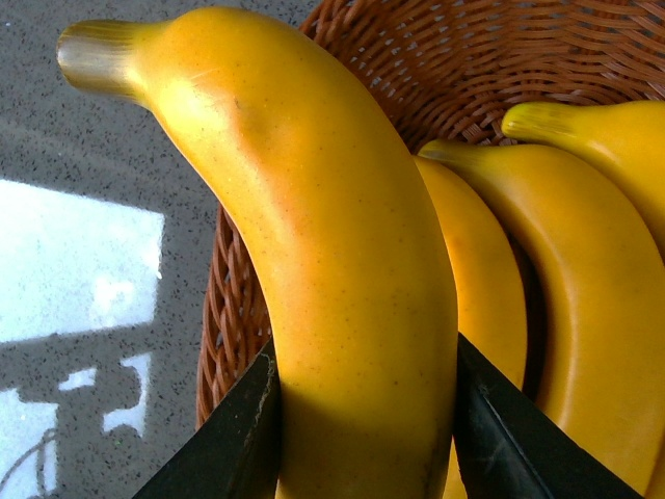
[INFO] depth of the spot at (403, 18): 15.8 centimeters
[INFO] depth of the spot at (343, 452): 7.5 centimeters
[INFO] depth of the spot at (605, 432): 13.0 centimeters
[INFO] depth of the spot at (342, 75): 8.1 centimeters
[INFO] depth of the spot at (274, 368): 8.3 centimeters
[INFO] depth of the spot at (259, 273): 8.5 centimeters
